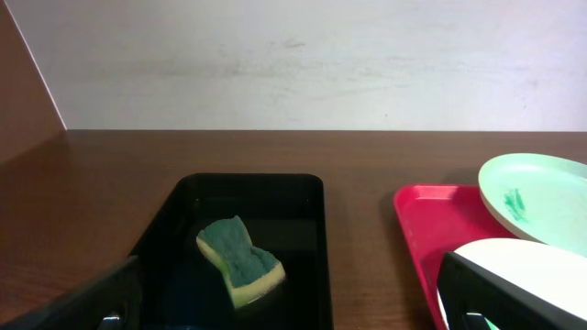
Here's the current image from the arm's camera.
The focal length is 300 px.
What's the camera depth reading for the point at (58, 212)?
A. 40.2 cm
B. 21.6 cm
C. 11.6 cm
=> A
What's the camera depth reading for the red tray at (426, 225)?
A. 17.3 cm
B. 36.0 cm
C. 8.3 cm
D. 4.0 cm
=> B
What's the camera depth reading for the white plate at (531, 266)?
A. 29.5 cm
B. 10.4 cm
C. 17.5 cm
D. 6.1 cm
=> A
